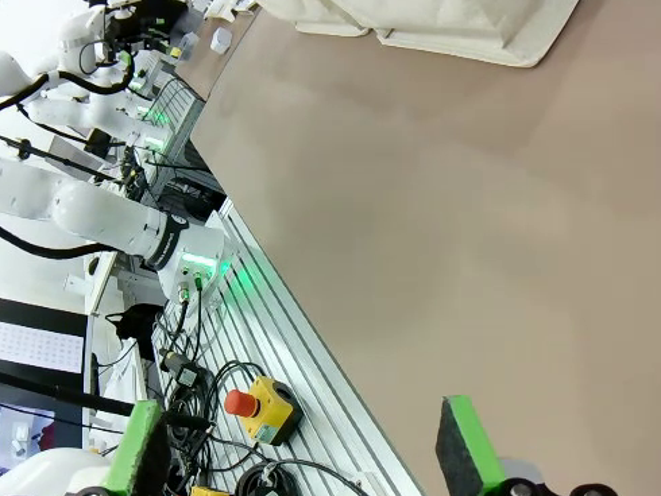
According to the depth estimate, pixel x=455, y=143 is 44.1 centimetres from the camera.
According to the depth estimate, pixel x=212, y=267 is 105.2 centimetres from the camera.
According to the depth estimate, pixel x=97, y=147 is 288.8 centimetres from the camera.
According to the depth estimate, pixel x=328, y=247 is 53.8 centimetres from the camera.
